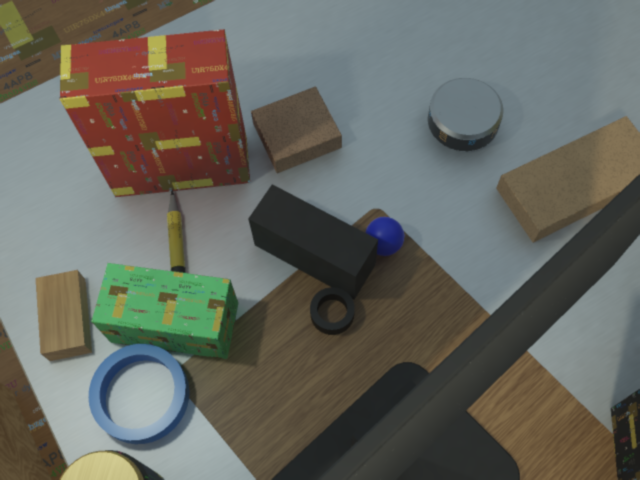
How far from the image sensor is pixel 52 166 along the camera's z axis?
94.3 cm

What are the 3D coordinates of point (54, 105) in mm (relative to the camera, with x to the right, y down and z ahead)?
(-326, -165, 977)

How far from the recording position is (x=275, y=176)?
931mm

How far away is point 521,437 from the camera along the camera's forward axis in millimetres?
804

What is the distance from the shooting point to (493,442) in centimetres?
79.2

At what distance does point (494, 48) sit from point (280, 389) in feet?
1.646

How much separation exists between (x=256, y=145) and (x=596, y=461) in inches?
19.99

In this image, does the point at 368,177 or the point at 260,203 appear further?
the point at 368,177

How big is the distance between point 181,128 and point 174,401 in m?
0.275

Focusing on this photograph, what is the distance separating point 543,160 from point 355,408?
1.141 ft

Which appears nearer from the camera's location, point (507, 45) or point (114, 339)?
point (114, 339)

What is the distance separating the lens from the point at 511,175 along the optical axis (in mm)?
887

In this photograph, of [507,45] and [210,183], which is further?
[507,45]

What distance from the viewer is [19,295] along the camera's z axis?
0.878 meters

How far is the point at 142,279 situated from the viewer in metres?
0.802

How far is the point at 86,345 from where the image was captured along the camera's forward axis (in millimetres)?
831

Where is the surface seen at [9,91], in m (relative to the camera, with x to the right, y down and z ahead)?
(-0.779, -0.373, 2.000)
